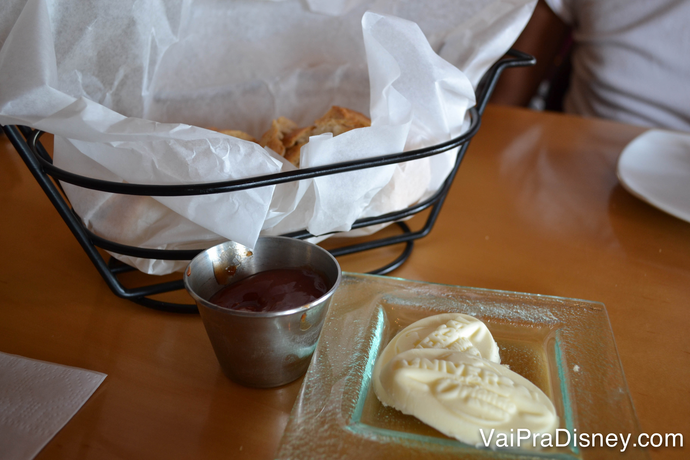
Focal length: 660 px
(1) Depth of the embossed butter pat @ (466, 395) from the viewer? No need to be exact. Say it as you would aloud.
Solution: twenty-one centimetres
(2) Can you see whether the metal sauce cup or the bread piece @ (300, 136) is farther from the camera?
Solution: the bread piece
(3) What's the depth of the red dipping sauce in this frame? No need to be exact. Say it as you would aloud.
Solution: twenty-five centimetres
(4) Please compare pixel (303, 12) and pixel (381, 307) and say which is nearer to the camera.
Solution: pixel (381, 307)
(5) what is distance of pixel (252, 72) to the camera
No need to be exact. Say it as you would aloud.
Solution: forty-one centimetres
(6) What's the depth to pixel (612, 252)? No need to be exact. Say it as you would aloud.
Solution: thirty-six centimetres
